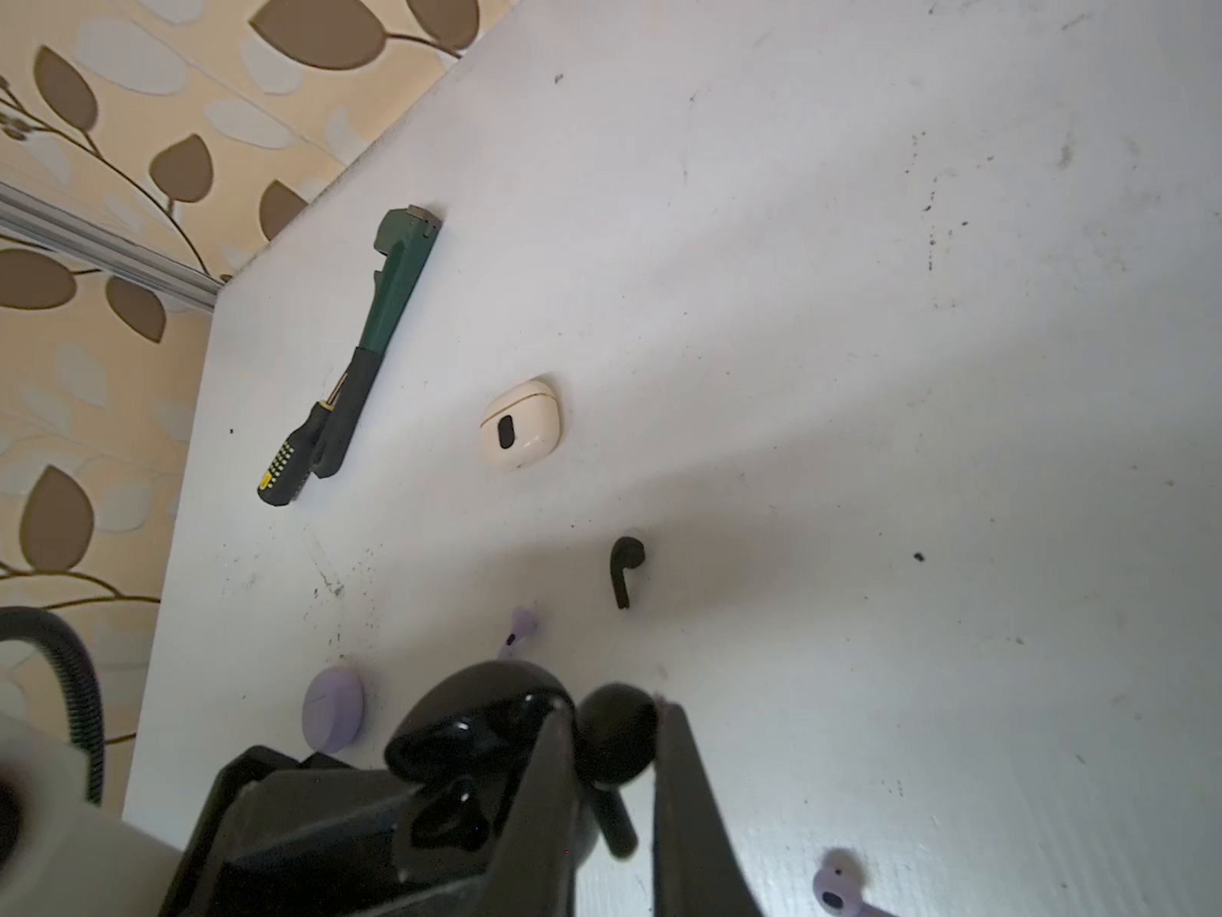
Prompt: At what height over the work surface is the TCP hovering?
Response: about 139 millimetres

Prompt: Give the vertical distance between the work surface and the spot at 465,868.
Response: about 131 millimetres

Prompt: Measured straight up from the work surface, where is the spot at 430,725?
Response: about 135 millimetres

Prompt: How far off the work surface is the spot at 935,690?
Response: about 0 millimetres

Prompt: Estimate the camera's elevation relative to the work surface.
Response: about 227 millimetres

